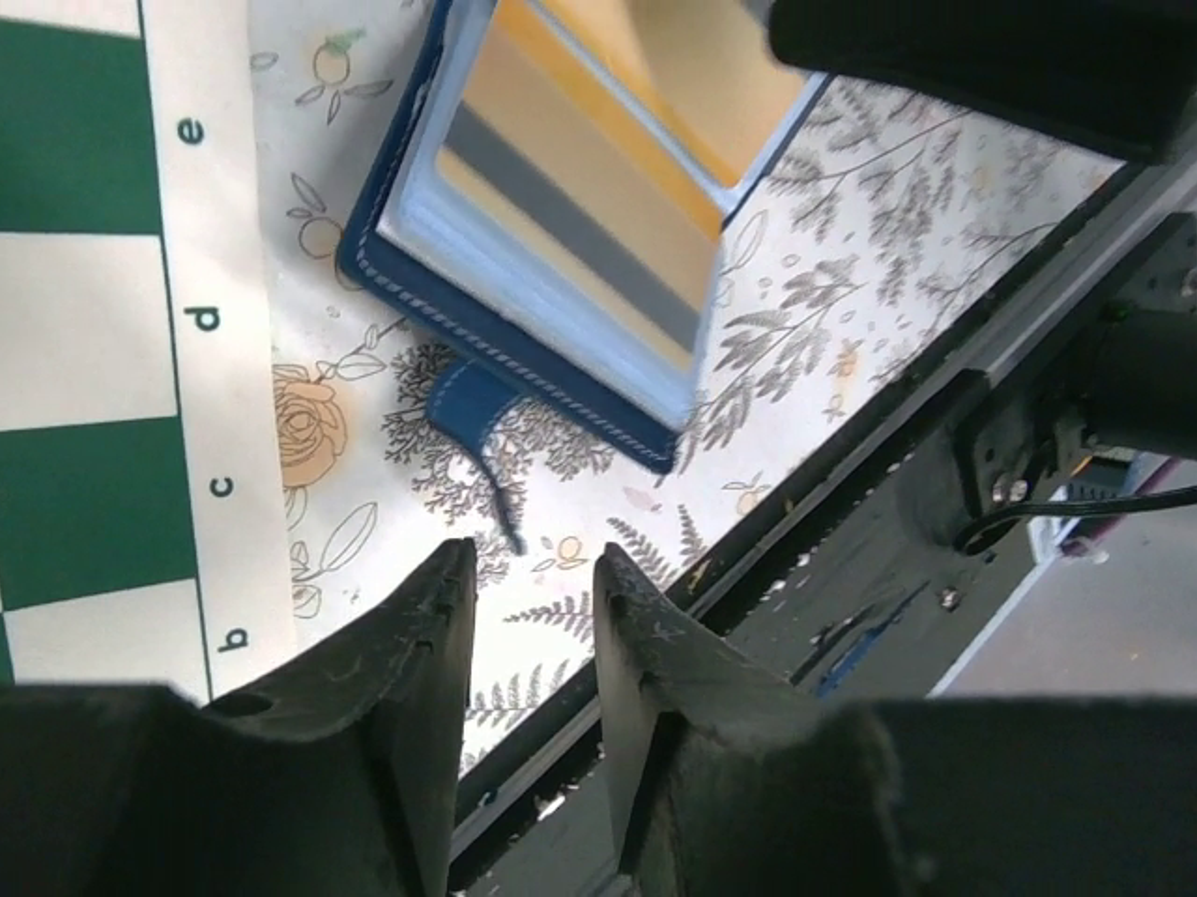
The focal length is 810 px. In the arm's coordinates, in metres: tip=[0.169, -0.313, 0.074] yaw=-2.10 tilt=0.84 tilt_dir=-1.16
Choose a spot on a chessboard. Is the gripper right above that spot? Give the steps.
Chessboard: pixel (17, 505)
Where the gripper would land: (391, 483)
Offset right in the picture ~ -0.079 m
Offset up in the picture ~ 0.007 m, after correcting for the viewing angle (in raw pixels, the point is below the landing spot)
Picture right, in the arm's axes = (cos(yaw), sin(yaw)) = (cos(-2.10), sin(-2.10)) = (-0.505, -0.863)
Picture up, in the arm's axes = (-sin(yaw), cos(yaw)) = (0.863, -0.505)
Move = offset right * picture right + offset up * picture up = -0.079 * (-0.505, -0.863) + 0.007 * (0.863, -0.505) = (0.046, 0.065) m
Target = tip + move = (0.169, -0.313) + (0.046, 0.065) = (0.215, -0.248) m
Distance to move = sqrt(0.046**2 + 0.065**2) = 0.080 m
Lined up (within 0.02 m)? 0.080 >= 0.02, so no
